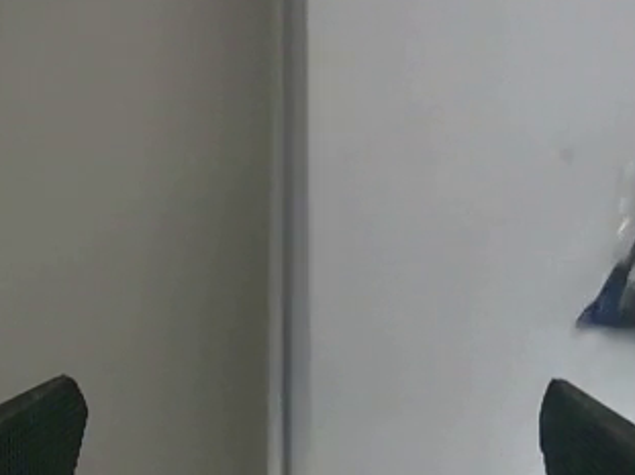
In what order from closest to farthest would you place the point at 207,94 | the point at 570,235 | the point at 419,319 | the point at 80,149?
1. the point at 570,235
2. the point at 419,319
3. the point at 80,149
4. the point at 207,94

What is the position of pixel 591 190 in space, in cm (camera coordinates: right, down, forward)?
(12.5, -2.1, 36.6)

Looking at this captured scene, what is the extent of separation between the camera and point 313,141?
1.584 feet

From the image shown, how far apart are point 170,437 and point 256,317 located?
0.356 feet

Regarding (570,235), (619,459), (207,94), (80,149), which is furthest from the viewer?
(207,94)

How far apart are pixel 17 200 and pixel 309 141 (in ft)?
0.56

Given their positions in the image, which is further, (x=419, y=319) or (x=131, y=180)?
(x=131, y=180)

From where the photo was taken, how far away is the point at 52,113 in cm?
42.4

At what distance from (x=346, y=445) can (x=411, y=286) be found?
89 millimetres

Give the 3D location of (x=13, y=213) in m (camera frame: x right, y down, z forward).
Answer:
(-0.146, -0.011, 0.391)

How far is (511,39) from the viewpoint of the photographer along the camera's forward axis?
0.42 m

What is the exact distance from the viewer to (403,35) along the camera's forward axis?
46.5 centimetres

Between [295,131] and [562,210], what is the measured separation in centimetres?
19.0

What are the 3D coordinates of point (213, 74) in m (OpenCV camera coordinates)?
(-0.068, -0.107, 0.541)

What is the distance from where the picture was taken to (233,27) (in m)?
0.57

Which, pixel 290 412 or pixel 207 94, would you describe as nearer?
pixel 290 412

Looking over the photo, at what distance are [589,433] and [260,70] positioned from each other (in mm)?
500

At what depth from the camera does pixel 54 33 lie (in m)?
0.44

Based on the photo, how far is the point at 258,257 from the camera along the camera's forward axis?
53.4cm

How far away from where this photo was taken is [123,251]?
1.453 ft

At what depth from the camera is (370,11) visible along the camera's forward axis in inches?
19.14

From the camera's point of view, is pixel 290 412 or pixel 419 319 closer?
pixel 419 319

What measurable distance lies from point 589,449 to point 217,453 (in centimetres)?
37.7
